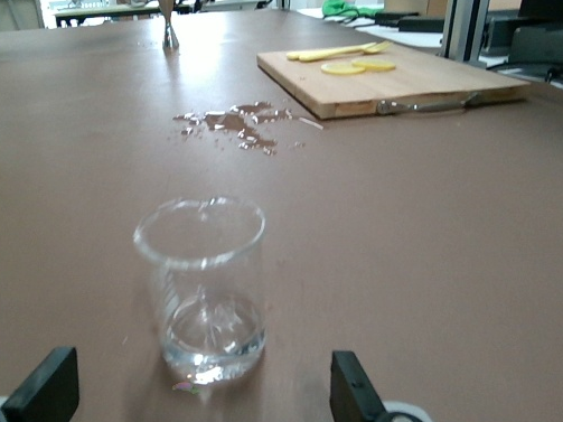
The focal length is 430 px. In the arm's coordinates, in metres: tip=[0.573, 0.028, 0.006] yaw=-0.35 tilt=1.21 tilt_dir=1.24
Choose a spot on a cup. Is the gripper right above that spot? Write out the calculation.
Cup: at (200, 246)
Where the gripper would land: (211, 382)
Error right in the picture ≈ -0.010 m
Error up in the picture ≈ 0.097 m
Picture right, in the arm's axes = (cos(yaw), sin(yaw)) = (cos(-0.35), sin(-0.35)) = (0.939, -0.343)
Picture up, in the arm's axes = (-sin(yaw), cos(yaw)) = (0.343, 0.939)
Move = error right * picture right + error up * picture up = -0.010 * (0.939, -0.343) + 0.097 * (0.343, 0.939) = (0.024, 0.095) m
New position = tip + move = (0.573, 0.028) + (0.024, 0.095) = (0.597, 0.123) m
Distance to move = sqrt(0.024^2 + 0.095^2) = 0.098 m
Lined up (within 0.02 m)? 0.098 >= 0.02, so no
